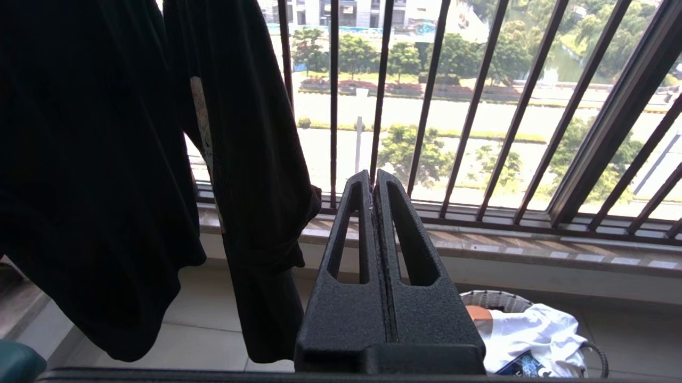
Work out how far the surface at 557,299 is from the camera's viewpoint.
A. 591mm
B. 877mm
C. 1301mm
C.
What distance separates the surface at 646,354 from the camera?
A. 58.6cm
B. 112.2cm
B.
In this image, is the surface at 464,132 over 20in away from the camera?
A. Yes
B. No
A.
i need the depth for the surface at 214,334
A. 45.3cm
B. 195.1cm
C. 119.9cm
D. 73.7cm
C.
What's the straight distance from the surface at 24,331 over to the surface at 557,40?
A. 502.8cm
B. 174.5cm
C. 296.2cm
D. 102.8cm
B.
